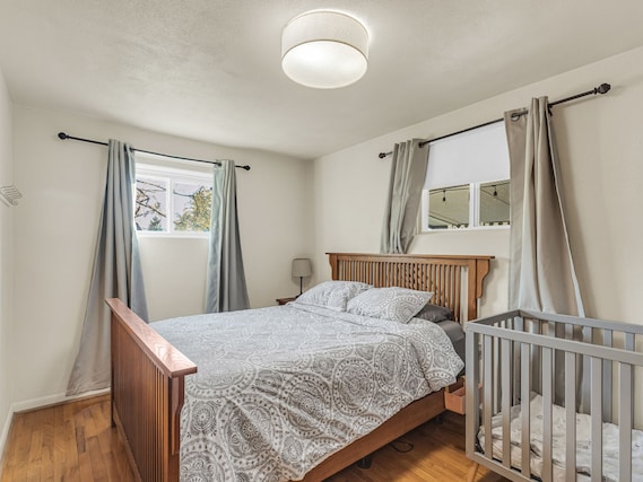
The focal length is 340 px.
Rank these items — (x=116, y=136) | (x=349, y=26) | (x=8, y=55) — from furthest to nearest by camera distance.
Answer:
1. (x=116, y=136)
2. (x=8, y=55)
3. (x=349, y=26)

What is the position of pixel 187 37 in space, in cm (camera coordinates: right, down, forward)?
(-72, -108, 181)

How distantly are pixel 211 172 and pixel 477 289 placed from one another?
285cm

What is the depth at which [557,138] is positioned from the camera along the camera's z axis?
2.30 metres

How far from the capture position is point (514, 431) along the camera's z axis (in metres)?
1.88

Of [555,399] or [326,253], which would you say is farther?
[326,253]

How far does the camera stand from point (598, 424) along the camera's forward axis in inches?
55.8

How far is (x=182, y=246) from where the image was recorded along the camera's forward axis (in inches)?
138

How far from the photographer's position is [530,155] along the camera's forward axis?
231 cm

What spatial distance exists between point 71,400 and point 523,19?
162 inches

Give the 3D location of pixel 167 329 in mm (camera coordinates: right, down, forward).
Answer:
(-1082, 619, 2386)

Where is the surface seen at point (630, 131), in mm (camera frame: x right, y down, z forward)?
(1792, -638, 2025)

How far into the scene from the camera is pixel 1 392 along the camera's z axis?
2228mm

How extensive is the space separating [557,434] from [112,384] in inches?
111

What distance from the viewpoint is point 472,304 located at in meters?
2.68

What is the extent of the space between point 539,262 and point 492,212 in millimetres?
623

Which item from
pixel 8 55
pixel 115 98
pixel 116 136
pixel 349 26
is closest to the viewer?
pixel 349 26

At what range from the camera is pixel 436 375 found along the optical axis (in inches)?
87.8

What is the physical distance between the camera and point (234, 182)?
12.2 feet

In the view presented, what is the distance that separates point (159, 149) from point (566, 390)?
3.61m

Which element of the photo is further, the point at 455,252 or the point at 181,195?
the point at 181,195

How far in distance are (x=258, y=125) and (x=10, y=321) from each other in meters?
2.55

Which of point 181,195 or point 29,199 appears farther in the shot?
point 181,195
